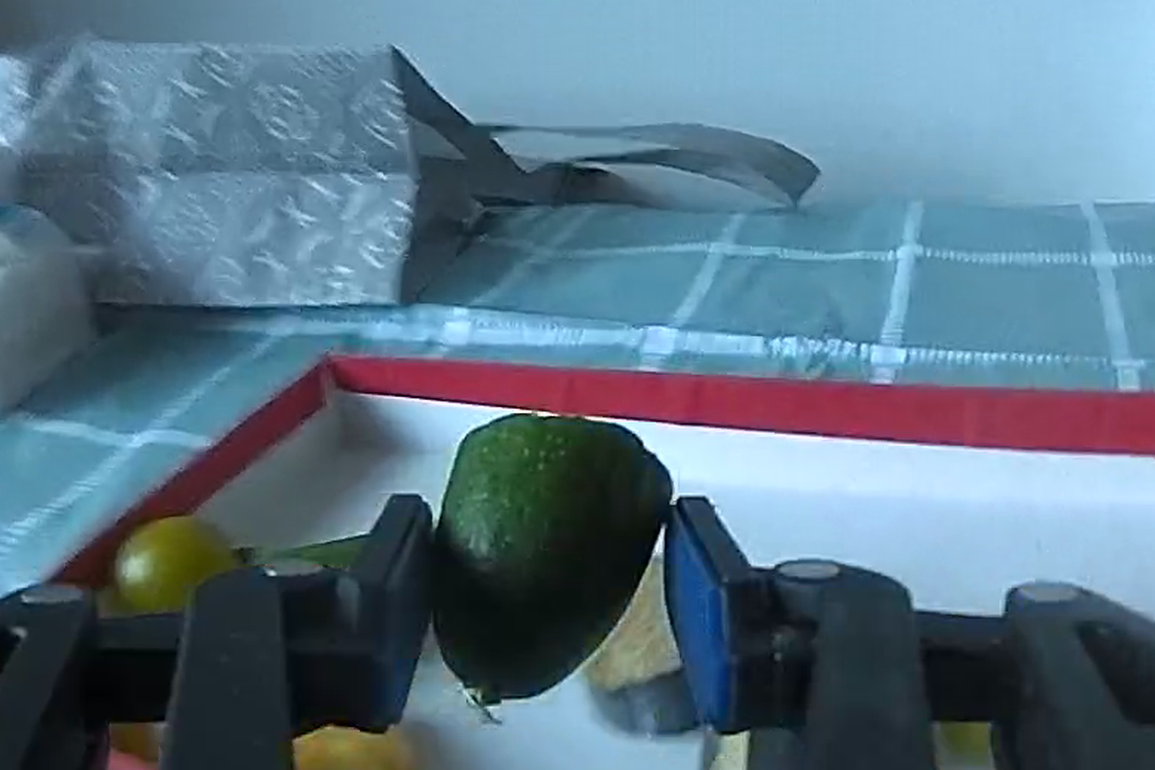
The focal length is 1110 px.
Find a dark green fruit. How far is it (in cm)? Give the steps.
Location: (556, 508)
Opposite edges: (505, 697), (577, 418)
Size in the image = sqrt((577 - 505)^2 + (697 - 418)^2) = 288 px
Physical size ≈ 3.5 cm
Distance from the camera = focal length * physical size / size in the image = 1110 * 3.5 / 288 = 13.5 cm
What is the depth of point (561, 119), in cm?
77.9
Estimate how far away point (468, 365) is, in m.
0.37
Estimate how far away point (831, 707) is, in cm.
7.2
